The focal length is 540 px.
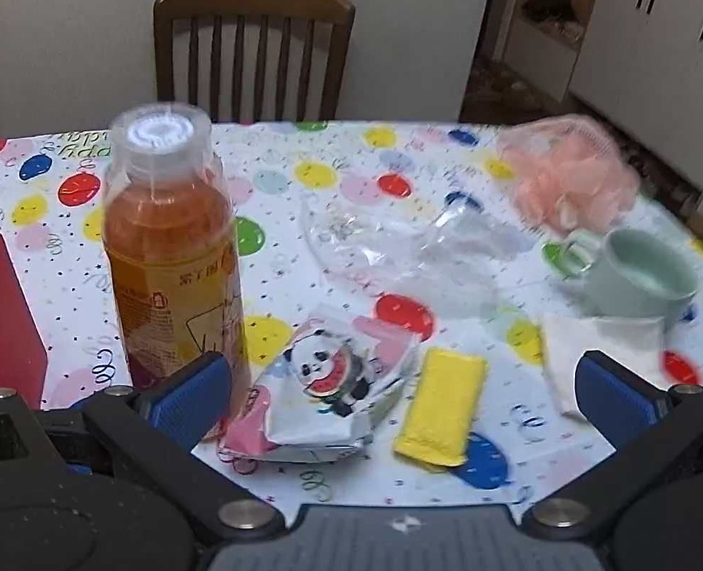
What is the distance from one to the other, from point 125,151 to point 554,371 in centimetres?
30.1

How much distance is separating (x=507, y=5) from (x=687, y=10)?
126.1 centimetres

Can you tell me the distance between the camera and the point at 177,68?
42.68 inches

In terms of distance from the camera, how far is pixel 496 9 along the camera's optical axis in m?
2.771

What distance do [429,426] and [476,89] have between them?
8.798 ft

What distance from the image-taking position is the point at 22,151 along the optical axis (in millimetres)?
486

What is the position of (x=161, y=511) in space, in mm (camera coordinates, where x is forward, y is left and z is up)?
(61, 25, -29)

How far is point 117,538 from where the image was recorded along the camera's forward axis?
55 mm

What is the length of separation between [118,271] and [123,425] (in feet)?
0.483

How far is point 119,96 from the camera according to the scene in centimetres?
109.9

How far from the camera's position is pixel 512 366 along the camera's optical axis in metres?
0.367

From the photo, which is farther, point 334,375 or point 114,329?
point 114,329

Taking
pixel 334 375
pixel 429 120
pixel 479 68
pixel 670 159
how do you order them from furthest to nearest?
pixel 479 68
pixel 670 159
pixel 429 120
pixel 334 375

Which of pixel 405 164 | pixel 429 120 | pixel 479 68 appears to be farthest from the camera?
pixel 479 68

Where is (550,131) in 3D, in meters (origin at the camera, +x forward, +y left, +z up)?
(0.487, -0.196, 0.151)

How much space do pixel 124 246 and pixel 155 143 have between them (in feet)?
0.147

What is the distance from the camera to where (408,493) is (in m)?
0.289

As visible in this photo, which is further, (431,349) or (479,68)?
(479,68)

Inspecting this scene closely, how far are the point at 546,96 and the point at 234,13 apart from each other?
2.118 meters

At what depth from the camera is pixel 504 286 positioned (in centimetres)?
43.0

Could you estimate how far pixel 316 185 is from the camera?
504 millimetres

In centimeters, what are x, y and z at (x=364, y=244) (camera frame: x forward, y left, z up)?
(44.4, -1.1, 3.4)

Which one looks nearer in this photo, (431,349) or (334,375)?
(334,375)
